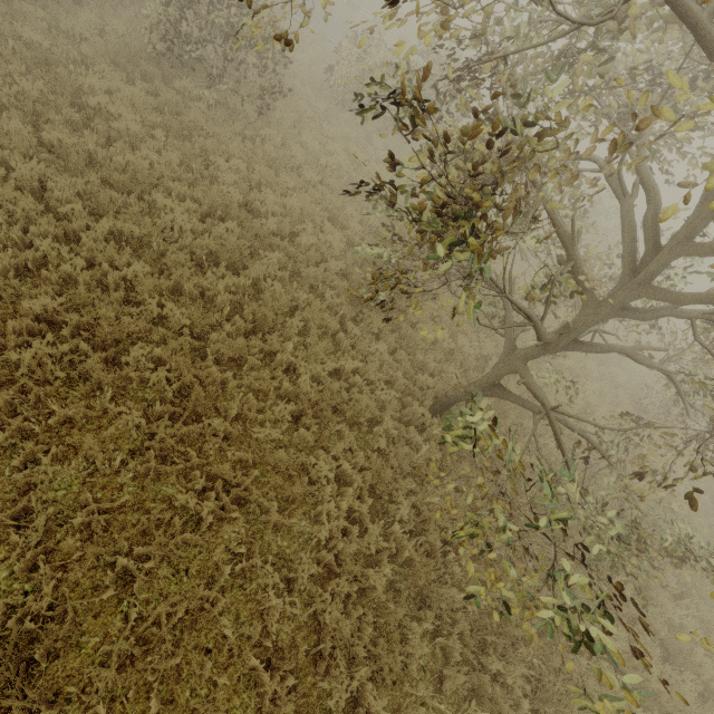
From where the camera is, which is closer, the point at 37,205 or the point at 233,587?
the point at 233,587

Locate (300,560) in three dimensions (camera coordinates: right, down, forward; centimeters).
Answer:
(-81, 293, 513)

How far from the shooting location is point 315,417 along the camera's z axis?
651 cm

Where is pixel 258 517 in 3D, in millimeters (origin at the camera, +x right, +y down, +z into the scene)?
(-1401, 2272, 5066)

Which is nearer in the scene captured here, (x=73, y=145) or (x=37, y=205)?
(x=37, y=205)

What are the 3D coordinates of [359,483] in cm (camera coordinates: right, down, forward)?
(5, 210, 591)

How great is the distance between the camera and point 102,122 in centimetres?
804

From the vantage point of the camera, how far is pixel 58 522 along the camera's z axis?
4.23 meters

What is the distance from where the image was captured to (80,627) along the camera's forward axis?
3852 millimetres

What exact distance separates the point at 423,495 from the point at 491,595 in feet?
6.39

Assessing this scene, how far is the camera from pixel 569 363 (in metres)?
10.8

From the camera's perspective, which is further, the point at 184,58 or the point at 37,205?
the point at 184,58

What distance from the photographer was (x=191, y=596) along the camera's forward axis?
4391mm

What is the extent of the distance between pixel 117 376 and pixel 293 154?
841cm

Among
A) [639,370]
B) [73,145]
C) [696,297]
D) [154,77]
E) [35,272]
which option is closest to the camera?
[696,297]

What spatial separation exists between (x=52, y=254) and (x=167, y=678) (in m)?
6.11

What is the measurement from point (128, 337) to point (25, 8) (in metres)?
9.80

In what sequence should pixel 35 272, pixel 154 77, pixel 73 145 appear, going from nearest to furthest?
pixel 35 272 < pixel 73 145 < pixel 154 77

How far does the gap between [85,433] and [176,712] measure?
343 centimetres

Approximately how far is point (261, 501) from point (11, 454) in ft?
10.3

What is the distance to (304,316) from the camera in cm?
760

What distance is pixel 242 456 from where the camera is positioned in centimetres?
551

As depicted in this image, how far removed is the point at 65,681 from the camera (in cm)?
361
